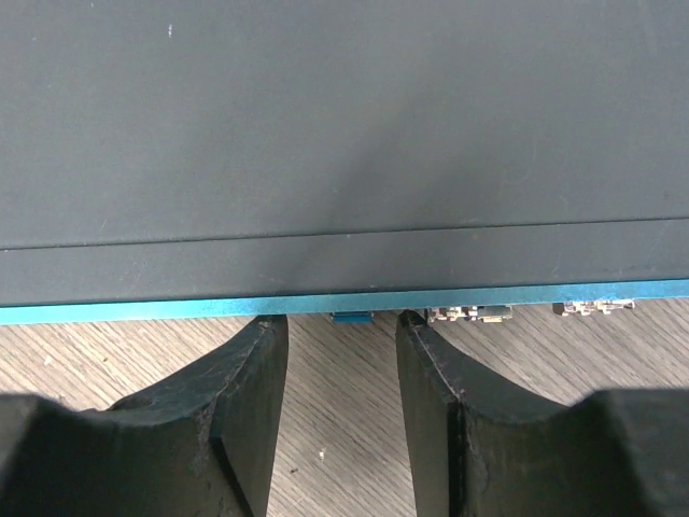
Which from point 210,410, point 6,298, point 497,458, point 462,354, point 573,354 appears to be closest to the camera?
point 497,458

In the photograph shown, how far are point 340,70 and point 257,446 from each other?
9.3 cm

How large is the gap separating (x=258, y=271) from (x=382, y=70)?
6.1 centimetres

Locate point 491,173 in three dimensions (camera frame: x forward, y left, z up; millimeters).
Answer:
(118, -38, 21)

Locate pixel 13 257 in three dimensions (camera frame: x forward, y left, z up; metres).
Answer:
(0.127, 0.090, 0.000)

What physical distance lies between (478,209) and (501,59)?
0.126ft

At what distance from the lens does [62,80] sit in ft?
0.417

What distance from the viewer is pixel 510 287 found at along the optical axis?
11.6 cm

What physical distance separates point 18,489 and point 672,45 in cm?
15.2

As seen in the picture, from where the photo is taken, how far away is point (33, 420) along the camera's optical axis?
0.114 feet

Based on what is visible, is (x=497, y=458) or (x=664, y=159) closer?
(x=497, y=458)

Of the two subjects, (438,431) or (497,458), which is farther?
(438,431)

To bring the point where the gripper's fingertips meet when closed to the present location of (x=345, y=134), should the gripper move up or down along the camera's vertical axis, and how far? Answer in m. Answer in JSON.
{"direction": "up", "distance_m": 0.052}

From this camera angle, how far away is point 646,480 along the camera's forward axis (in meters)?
0.030

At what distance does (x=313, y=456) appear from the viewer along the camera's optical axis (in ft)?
0.536

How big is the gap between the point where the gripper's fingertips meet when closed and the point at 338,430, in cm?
4.3

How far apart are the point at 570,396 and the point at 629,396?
14.5 centimetres

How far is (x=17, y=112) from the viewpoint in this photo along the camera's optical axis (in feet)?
0.424

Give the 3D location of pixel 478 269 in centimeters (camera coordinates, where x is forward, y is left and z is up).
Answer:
(11.7, -3.4, -0.3)

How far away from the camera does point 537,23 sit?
0.118 meters

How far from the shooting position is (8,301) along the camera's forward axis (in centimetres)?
12.5

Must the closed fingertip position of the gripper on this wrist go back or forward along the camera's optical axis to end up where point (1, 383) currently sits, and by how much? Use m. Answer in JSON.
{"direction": "forward", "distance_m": 0.019}

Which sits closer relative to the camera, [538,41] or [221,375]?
[221,375]

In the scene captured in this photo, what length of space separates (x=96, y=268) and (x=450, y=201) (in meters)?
0.095

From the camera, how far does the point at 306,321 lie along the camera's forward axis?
16.4 cm

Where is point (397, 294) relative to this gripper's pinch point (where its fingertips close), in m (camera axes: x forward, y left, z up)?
(-0.031, -0.015, 0.011)

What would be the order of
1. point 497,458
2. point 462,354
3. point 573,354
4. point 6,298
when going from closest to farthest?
1. point 497,458
2. point 462,354
3. point 6,298
4. point 573,354
